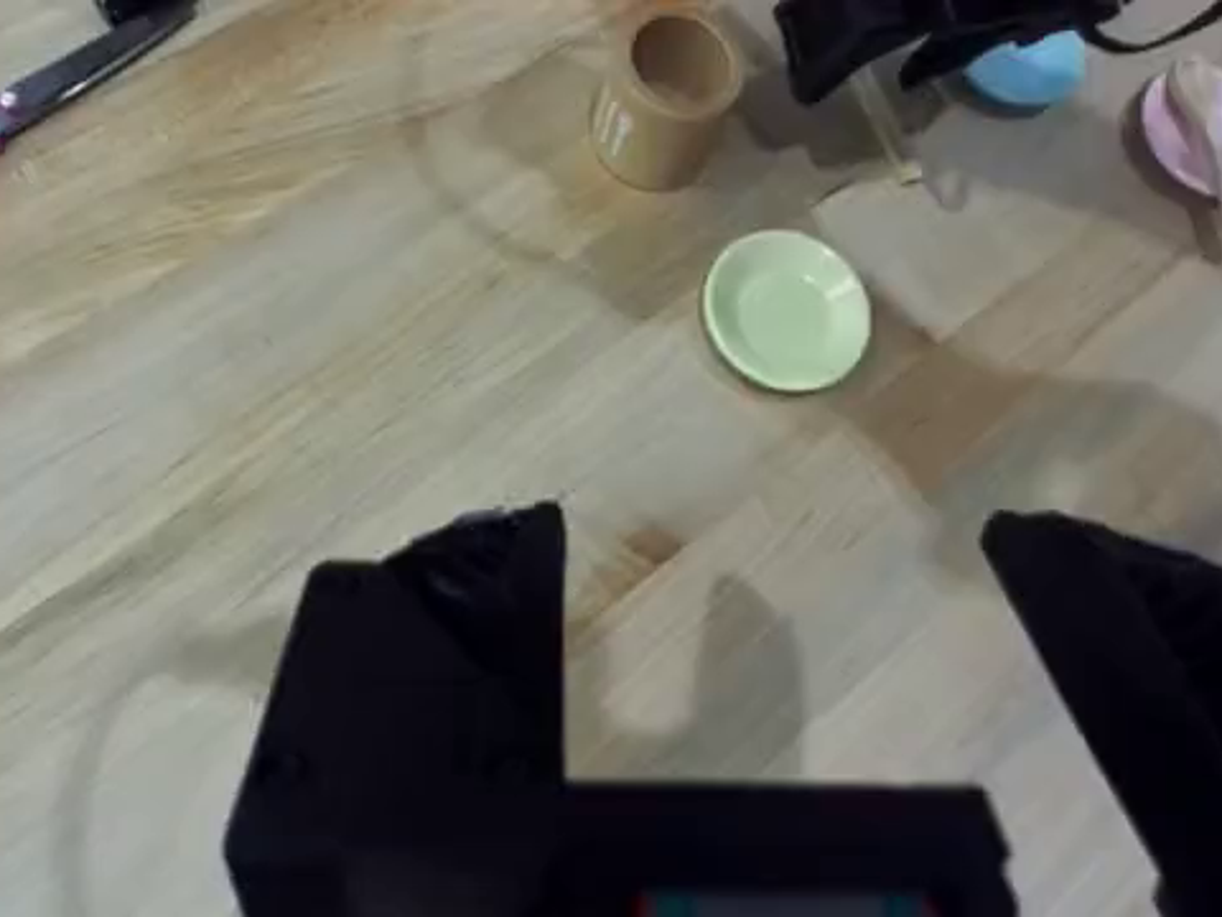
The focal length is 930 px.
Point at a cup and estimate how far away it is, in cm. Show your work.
Location: (668, 92)
Opposite edges: (610, 75), (721, 119)
Span in pixels = √((721 − 610)² + (119 − 75)²) = 119 px
Real span ≈ 5.1 cm
Depth = focal length × real span / span in pixels = 930 × 5.1 / 119 = 39.9 cm
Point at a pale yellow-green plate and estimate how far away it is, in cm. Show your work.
Location: (787, 301)
Opposite edges: (724, 250), (847, 372)
Span in pixels = √((847 − 724)² + (372 − 250)²) = 173 px
Real span ≈ 7.9 cm
Depth = focal length × real span / span in pixels = 930 × 7.9 / 173 = 42.5 cm
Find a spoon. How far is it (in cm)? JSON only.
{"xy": [1190, 85], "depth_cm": 49.2}
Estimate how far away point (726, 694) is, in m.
0.388
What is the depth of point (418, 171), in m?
0.425
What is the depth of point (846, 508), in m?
0.417
